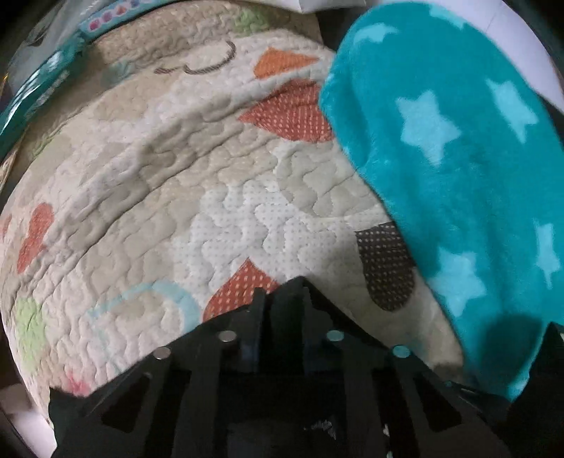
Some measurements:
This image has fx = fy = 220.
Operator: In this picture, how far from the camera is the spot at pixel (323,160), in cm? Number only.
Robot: 17.4
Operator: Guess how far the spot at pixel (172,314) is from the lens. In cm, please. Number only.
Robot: 13.1
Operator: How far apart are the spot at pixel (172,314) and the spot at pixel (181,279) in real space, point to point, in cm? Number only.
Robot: 2.6
